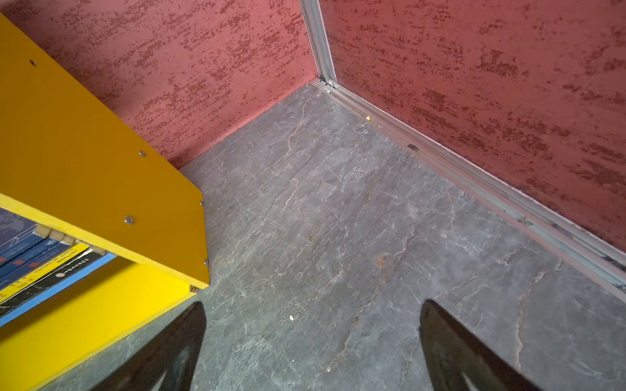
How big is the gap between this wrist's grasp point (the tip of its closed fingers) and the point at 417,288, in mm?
201

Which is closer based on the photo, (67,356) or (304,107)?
(67,356)

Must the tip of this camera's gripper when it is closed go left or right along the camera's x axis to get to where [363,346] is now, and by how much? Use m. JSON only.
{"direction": "right", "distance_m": 0.058}

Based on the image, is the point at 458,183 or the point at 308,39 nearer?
the point at 458,183

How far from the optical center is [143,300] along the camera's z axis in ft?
1.12

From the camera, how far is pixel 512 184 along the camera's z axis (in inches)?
12.35

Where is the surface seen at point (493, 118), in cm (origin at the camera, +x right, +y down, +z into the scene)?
(24.0, -8.7, 28.6)

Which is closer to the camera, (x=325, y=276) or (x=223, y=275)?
(x=325, y=276)

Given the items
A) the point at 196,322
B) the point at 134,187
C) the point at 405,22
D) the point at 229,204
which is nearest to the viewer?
the point at 196,322

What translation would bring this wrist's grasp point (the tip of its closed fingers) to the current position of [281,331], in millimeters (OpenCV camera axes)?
(-33, 110, 171)

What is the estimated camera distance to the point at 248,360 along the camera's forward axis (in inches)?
10.20

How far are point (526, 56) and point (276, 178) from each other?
14.07 inches

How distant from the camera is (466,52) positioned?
10.65 inches

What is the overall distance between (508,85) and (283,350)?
38.4 cm

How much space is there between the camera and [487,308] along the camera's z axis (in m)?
0.22

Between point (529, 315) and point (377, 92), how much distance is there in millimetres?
415

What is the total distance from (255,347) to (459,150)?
1.344 feet

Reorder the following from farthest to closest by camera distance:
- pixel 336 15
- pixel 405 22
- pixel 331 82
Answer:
pixel 331 82, pixel 336 15, pixel 405 22

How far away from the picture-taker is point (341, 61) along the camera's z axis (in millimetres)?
536

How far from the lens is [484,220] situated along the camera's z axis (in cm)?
26.1

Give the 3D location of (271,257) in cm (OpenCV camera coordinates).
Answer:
(-5.7, 9.4, 32.5)

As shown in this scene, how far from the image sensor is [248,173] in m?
0.45

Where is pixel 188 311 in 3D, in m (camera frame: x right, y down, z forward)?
(-0.048, 0.045, 0.086)

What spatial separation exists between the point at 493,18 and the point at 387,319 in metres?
0.32

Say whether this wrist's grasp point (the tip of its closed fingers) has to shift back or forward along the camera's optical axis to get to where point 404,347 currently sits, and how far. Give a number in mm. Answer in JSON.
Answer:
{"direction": "forward", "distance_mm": 126}

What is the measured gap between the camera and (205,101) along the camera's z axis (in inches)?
20.29

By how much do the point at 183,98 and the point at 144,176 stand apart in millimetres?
249
